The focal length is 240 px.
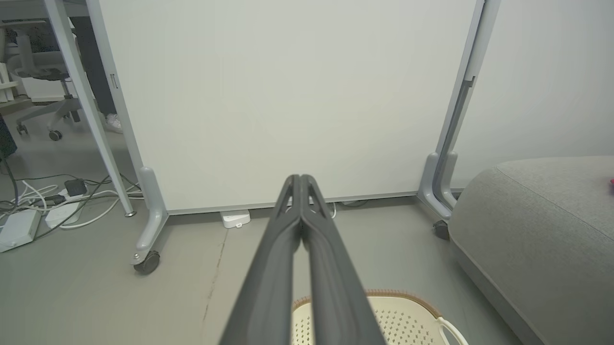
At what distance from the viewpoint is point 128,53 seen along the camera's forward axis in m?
0.562

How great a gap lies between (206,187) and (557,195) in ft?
2.865

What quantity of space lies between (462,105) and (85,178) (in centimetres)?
167.0

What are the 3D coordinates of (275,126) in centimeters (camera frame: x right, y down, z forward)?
(-9.5, -11.3, 70.5)

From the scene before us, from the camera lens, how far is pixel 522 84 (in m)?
0.764

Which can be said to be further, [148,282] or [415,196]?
[415,196]

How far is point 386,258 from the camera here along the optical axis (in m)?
0.715

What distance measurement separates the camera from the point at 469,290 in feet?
2.029

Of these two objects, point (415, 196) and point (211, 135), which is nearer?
point (211, 135)

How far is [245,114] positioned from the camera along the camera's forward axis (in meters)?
0.675

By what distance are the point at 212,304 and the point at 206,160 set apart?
15.71 inches

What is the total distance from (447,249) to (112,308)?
969mm

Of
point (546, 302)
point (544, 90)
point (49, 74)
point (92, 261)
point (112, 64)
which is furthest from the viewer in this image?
point (49, 74)

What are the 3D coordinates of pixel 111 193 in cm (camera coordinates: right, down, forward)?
(-85.1, 13.0, 98.4)

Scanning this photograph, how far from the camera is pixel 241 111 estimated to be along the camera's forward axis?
669mm

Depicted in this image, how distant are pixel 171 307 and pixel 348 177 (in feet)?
2.080

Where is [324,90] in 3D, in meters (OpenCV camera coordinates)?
(0.052, -0.215, 0.678)

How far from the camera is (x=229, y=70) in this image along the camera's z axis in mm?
615

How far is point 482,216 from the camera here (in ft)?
1.752

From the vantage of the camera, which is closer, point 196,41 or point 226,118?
point 196,41

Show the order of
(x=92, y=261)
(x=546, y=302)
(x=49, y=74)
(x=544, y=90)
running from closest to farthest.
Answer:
(x=546, y=302) < (x=92, y=261) < (x=544, y=90) < (x=49, y=74)

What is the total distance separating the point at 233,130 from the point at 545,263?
0.762m

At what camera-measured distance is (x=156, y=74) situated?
0.592m
